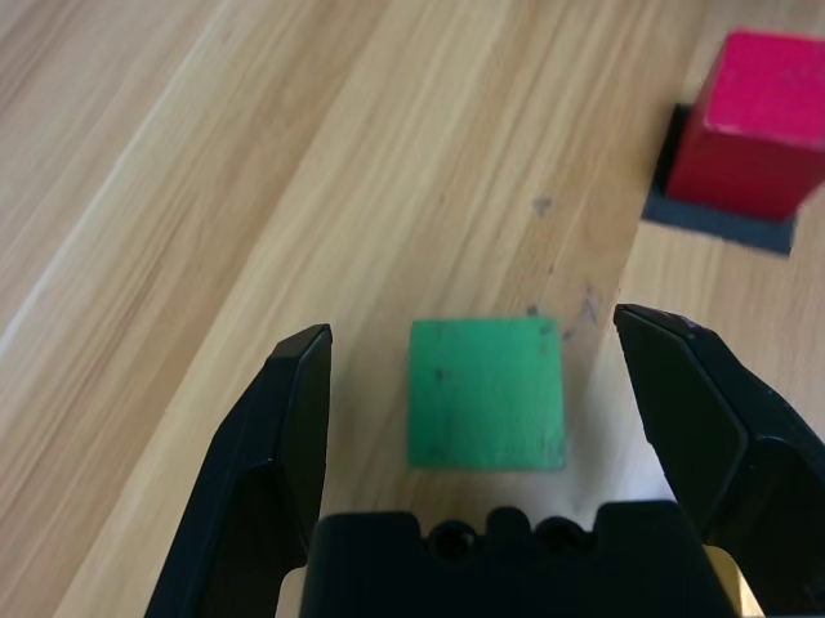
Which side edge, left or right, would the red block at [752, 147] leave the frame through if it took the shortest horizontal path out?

right

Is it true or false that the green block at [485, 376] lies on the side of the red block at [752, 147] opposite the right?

true

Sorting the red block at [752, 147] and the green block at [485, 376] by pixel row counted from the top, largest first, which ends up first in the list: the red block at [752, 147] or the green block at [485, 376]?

the green block

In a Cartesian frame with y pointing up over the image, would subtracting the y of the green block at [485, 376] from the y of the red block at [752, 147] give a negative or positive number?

positive

